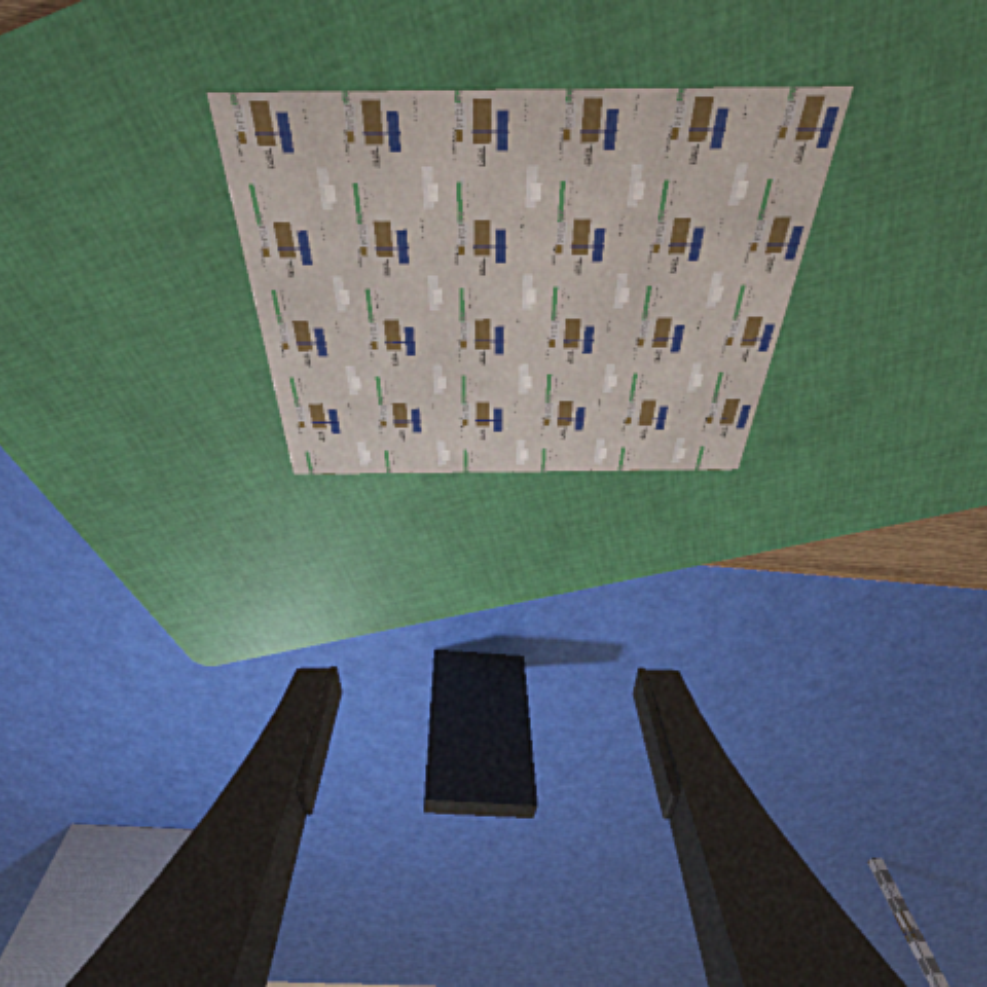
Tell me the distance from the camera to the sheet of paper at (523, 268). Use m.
0.313 metres.
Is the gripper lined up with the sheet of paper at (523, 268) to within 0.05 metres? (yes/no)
Yes.
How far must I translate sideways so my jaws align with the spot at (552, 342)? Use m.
0.038 metres to the right.
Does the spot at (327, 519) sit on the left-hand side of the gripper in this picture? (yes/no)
Yes.
